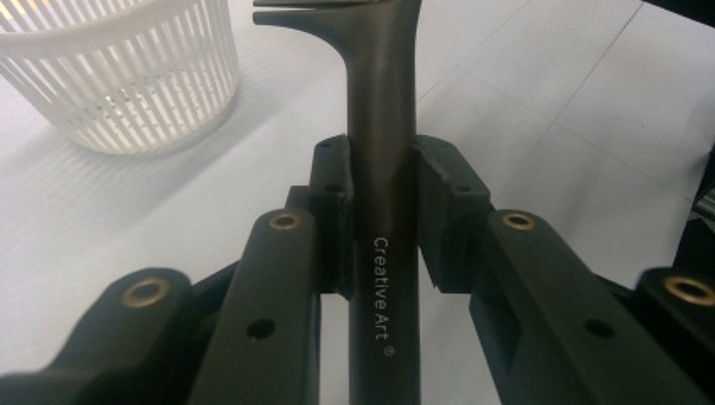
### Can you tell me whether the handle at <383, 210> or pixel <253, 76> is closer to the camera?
The handle at <383, 210> is closest.

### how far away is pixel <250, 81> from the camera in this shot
Pixel <250, 81> sits about 28.4 centimeters away.

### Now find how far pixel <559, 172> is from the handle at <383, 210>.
That's roughly 21.7 centimeters.

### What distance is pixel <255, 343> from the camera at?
The camera is 5.1 centimeters from pixel <255, 343>.

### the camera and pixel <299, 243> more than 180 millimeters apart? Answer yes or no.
No.

